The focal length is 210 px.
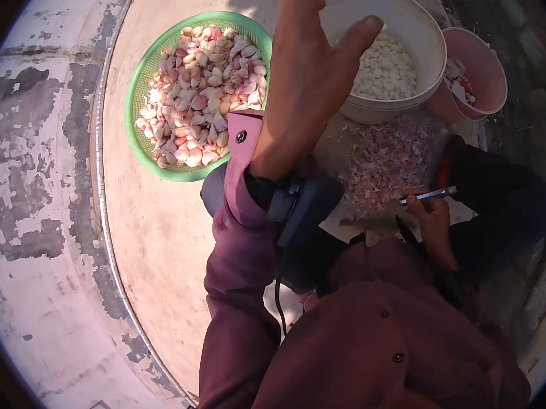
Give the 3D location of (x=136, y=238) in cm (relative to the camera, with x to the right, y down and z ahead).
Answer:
(-97.5, 25.4, 125.7)

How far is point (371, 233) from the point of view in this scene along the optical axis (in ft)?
2.213

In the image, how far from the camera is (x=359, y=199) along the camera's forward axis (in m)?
0.660

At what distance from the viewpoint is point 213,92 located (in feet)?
1.122

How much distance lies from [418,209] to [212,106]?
396 mm

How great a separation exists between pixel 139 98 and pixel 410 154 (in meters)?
0.784

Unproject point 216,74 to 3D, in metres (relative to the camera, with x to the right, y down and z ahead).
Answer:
(-0.115, -0.251, 0.340)

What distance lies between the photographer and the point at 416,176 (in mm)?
565

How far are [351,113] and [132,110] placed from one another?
64.1 cm

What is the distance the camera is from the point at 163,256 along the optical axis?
116.0cm

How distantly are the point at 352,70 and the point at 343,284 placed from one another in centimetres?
33.2

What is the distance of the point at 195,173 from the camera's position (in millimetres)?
370

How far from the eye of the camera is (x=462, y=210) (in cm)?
50.8

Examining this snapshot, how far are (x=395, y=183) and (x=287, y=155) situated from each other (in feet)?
1.878

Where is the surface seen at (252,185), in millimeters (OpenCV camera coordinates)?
(-16, -15, 164)

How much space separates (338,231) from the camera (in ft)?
2.359

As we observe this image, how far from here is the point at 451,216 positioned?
54.5 centimetres
